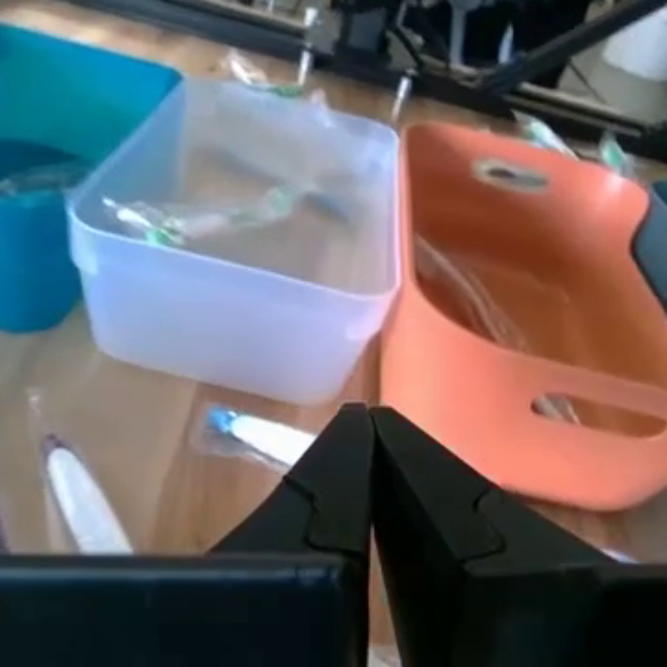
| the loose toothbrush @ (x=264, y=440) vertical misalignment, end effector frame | Down by 6.3 cm. |
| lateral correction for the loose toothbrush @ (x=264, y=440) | Left. |
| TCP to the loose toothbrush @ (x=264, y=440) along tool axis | 11.4 cm. |
